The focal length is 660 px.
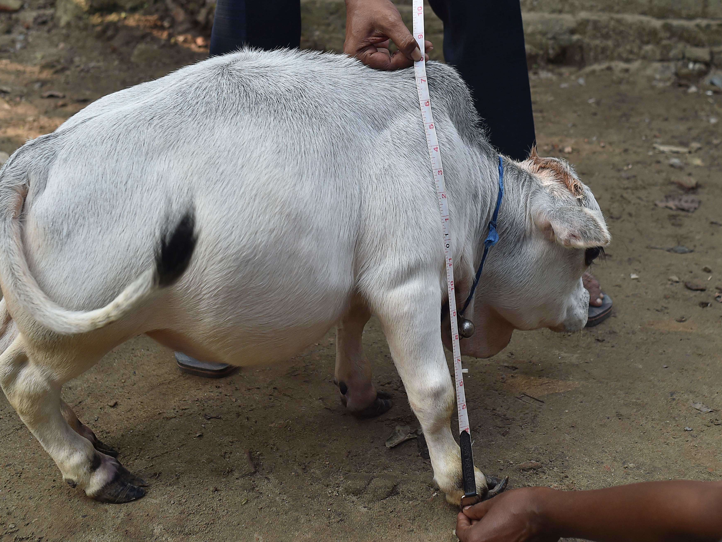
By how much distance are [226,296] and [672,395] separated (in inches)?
88.7

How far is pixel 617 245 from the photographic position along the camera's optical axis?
4481 mm

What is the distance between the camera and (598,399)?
3165mm

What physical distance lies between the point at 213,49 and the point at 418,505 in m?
2.27

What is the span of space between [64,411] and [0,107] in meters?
3.97

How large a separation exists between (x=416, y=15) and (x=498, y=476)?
1.84 m

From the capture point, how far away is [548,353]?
141 inches

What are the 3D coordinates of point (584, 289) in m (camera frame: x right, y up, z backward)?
(1.02, -0.09, -3.03)

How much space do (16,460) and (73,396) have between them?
49 cm

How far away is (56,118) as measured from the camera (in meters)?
5.43

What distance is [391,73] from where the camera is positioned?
256 centimetres

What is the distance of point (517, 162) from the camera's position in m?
2.80

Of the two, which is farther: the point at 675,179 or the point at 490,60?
the point at 675,179

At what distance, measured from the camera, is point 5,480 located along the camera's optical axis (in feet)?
8.28

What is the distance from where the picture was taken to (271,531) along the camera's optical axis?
234 cm

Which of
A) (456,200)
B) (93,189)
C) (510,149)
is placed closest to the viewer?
(93,189)

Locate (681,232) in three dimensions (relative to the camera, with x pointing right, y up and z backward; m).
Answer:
(2.23, 0.27, -4.59)

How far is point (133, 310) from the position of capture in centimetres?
202

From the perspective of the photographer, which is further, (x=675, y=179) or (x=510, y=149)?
(x=675, y=179)

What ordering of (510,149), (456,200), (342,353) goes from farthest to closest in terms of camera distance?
1. (510,149)
2. (342,353)
3. (456,200)

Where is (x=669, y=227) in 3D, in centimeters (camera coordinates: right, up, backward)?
(217, 31, -465)

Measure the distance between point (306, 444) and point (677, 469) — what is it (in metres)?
1.52

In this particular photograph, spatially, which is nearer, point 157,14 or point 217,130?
point 217,130
